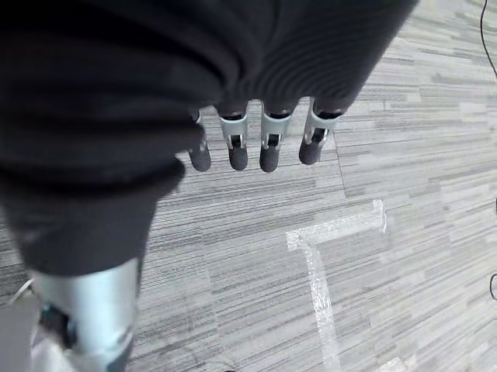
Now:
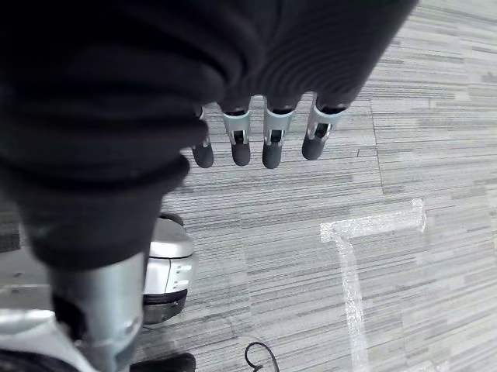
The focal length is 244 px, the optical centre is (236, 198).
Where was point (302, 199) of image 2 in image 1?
[267, 208]
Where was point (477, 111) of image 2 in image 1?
[428, 111]
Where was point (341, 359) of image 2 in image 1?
[313, 369]
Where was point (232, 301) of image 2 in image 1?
[197, 324]
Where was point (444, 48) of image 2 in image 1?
[396, 50]
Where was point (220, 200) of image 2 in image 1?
[178, 215]
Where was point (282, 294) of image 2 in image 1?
[251, 310]
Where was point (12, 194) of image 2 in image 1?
on the gripper
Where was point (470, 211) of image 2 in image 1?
[426, 208]
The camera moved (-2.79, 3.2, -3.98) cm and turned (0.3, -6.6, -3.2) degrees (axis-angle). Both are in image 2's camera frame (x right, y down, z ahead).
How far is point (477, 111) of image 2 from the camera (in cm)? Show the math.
Match in image 1: (428, 111)
Lens distortion: small
Corrected for the turn = (428, 111) rotated by (-0.3, 6.6, 3.2) degrees = (483, 116)
Disparity in x = 483 − 477 = 6 px, too small to triangulate
Depth by eye ≈ 80.7 cm
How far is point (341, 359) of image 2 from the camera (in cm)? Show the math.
Match in image 1: (313, 369)
Lens distortion: small
Corrected for the turn = (313, 369) rotated by (-0.3, 6.6, 3.2) degrees = (335, 383)
Disparity in y = 383 − 359 = 24 px
Pixels from centre = 383 − 198 = 185 px
Depth = (focal length × move down − pixels from centre × move ahead) / disparity = (244 × 3.2 − 185 × (-3.98)) / 24 = (780.8 − (-736.3)) / 24 = 1517.1 / 24 = 63.2 cm
